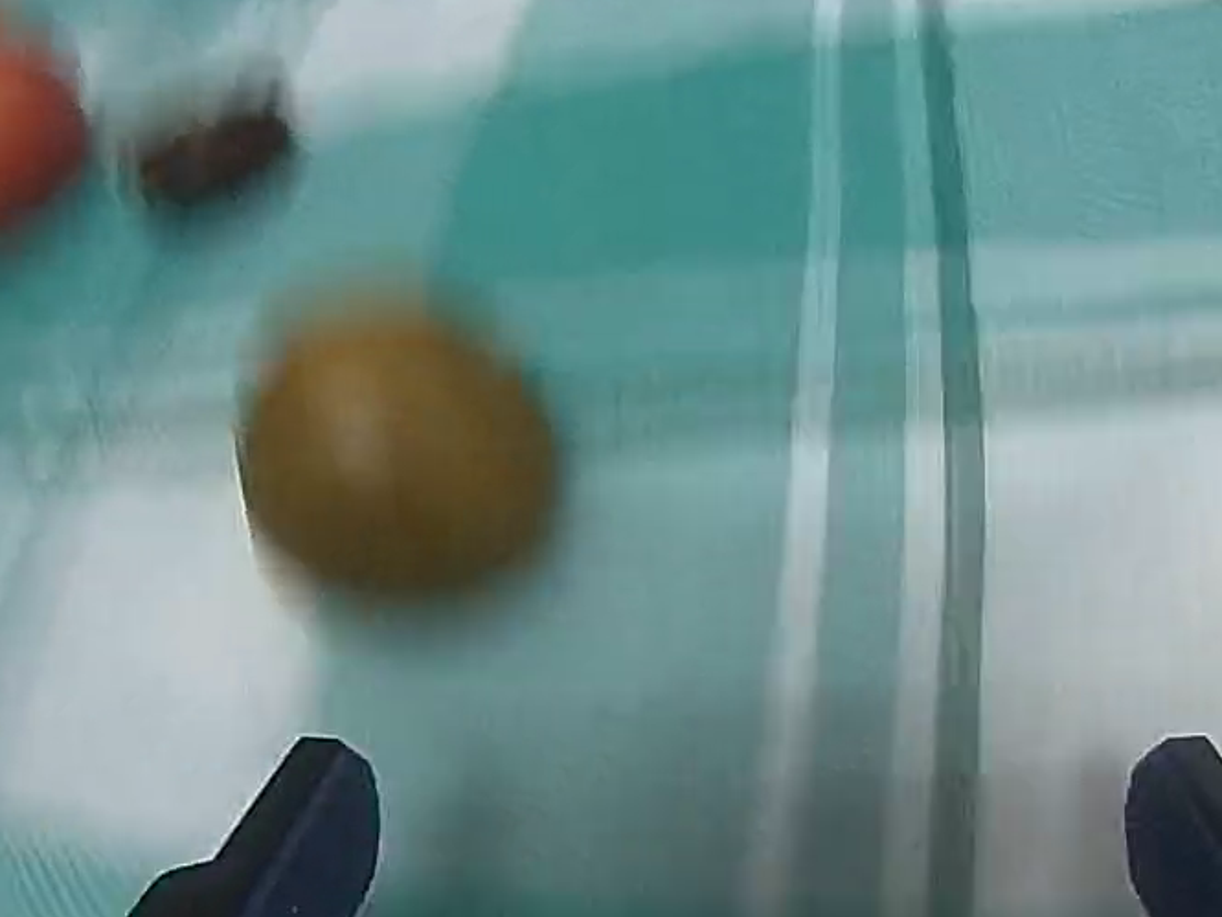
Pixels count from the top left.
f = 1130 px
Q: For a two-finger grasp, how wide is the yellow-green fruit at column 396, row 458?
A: 4.4cm.
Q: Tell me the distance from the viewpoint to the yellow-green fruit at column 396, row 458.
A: 14.1cm.
